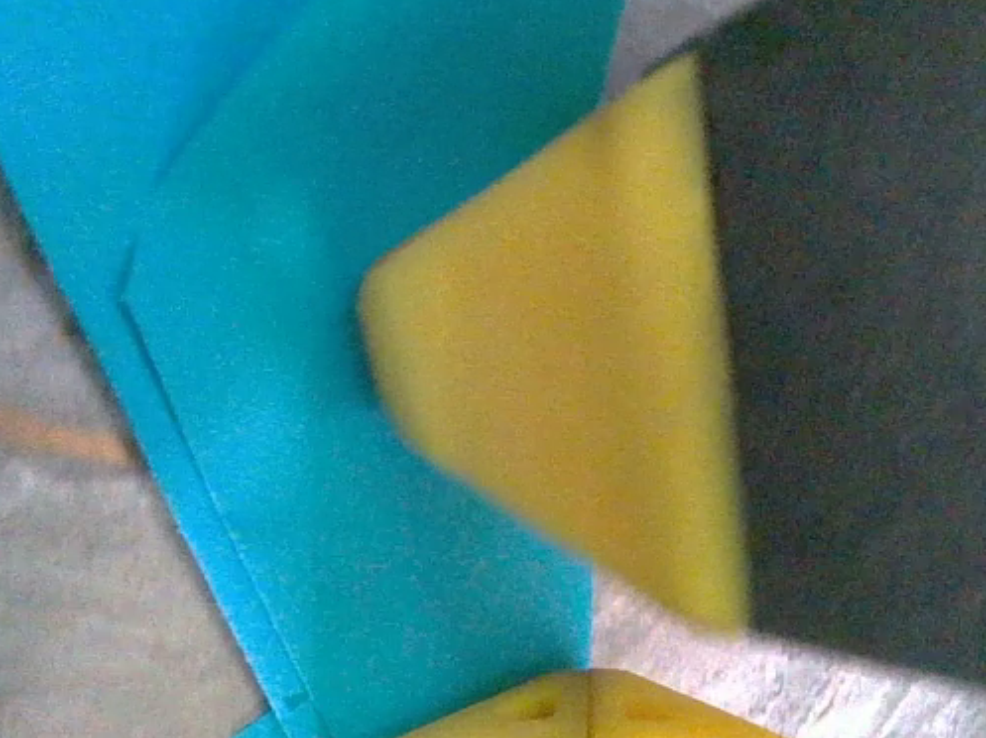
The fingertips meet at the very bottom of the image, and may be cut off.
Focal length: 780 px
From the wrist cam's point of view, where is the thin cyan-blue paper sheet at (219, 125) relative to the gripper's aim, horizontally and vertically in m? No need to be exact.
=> Left 0.03m, then up 0.07m
